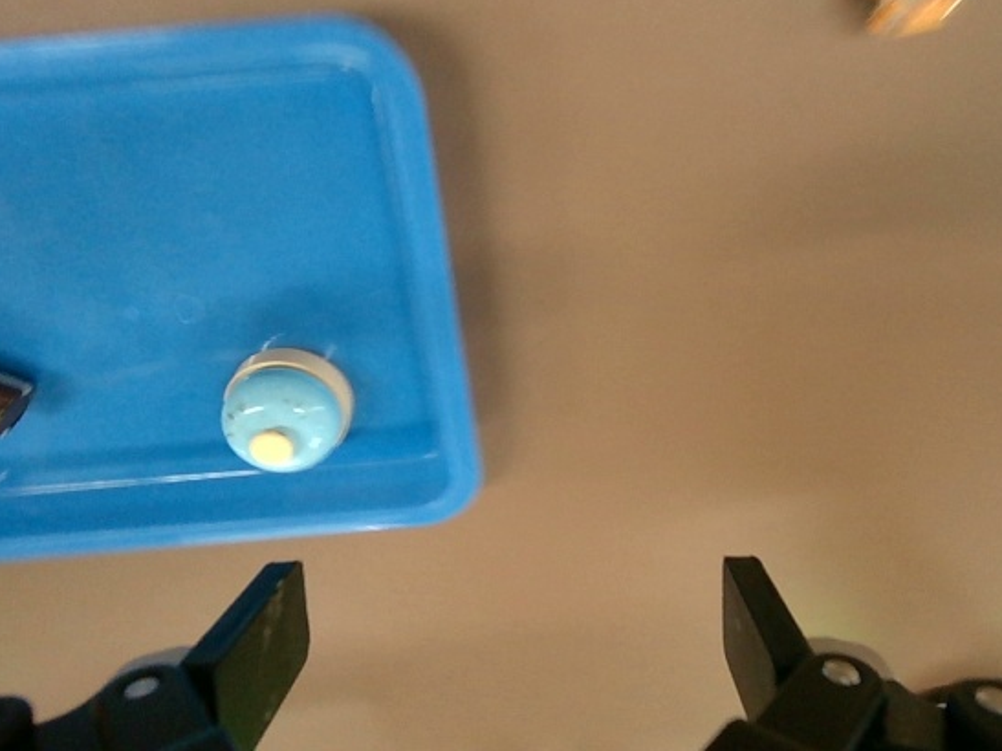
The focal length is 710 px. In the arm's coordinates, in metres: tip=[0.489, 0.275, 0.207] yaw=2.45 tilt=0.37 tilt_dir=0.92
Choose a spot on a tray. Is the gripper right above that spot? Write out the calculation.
Tray: pixel (200, 196)
Spot straight below the gripper: (528, 240)
Offset right in the image ≈ -0.150 m
Offset up in the image ≈ 0.026 m
Image right, in the arm's axes = (cos(yaw), sin(yaw)) = (cos(2.45), sin(2.45)) = (-0.770, 0.638)
Image up, in the arm's axes = (-sin(yaw), cos(yaw)) = (-0.638, -0.770)
Move = offset right · image right + offset up · image up = -0.150 · (-0.770, 0.638) + 0.026 · (-0.638, -0.770) = (0.099, -0.116) m
New position = tip + move = (0.489, 0.275) + (0.099, -0.116) = (0.588, 0.159) m
Distance to move = √(0.099² + (-0.116)²) = 0.153 m
Lined up (within 0.02 m)? 0.153 ≥ 0.02, so no
